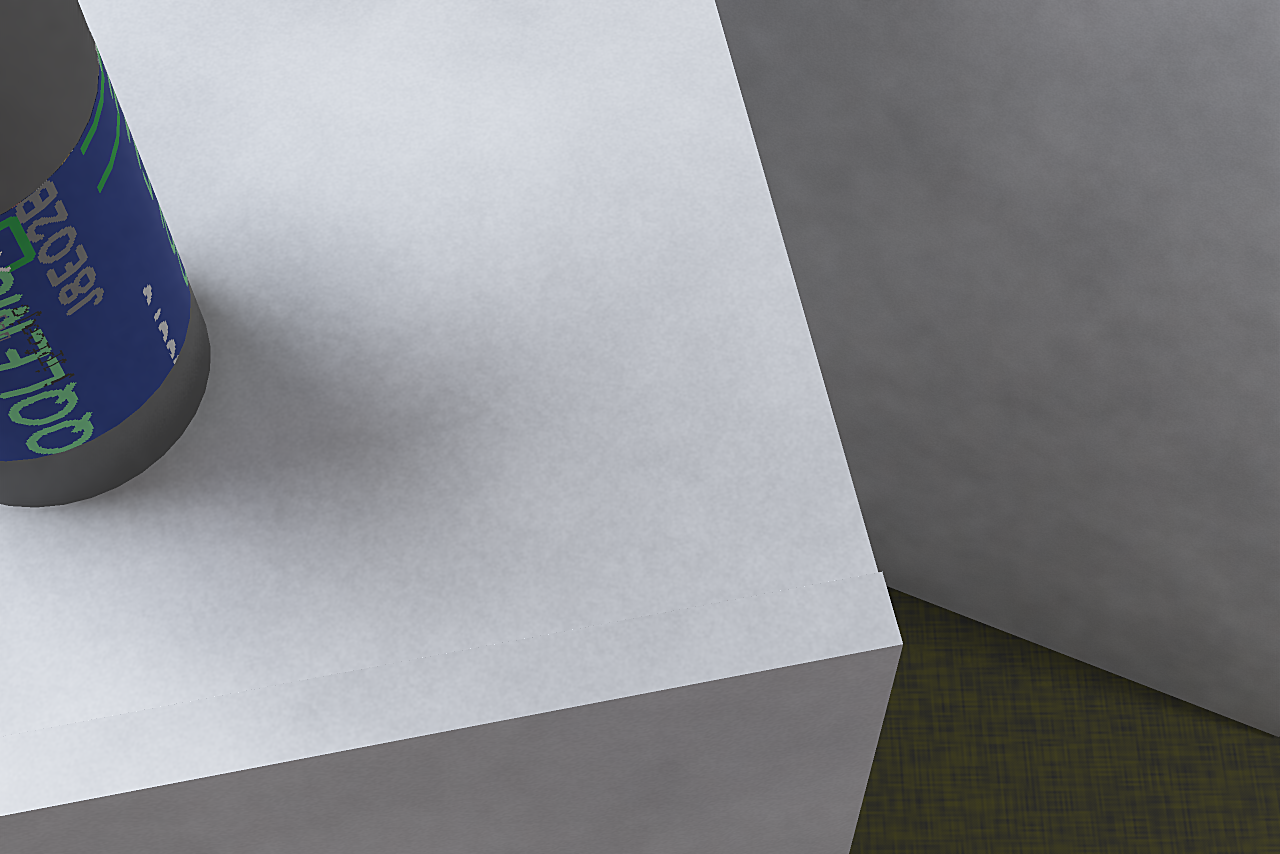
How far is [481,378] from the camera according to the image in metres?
0.304

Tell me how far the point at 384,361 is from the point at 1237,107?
0.364m

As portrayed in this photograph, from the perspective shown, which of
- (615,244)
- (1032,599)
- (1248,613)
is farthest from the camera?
(1032,599)

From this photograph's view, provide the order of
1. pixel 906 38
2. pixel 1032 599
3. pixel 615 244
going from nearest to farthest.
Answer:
pixel 615 244 → pixel 906 38 → pixel 1032 599

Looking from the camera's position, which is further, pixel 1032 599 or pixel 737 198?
pixel 1032 599

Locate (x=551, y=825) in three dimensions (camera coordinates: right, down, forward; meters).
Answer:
(-0.015, 0.067, 0.319)

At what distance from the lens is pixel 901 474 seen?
0.851m

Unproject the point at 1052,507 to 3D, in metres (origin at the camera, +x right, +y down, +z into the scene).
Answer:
(0.177, 0.035, 0.820)

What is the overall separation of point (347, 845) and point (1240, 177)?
1.339 ft

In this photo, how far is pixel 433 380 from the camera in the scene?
0.304 meters

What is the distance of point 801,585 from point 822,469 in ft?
0.066

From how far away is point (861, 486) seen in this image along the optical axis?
0.875 meters

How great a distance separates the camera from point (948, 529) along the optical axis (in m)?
0.874

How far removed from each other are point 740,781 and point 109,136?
147 mm

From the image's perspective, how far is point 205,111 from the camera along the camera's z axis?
33.2cm

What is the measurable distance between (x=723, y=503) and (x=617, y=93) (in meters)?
0.082

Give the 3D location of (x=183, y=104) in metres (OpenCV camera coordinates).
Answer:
(-0.080, -0.056, 0.333)

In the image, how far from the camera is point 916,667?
36.59 inches

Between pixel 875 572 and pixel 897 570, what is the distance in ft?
2.138

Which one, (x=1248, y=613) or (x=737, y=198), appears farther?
(x=1248, y=613)

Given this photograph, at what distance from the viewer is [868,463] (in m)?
0.855

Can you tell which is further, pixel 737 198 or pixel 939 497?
pixel 939 497

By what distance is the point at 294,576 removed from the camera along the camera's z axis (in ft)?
0.942
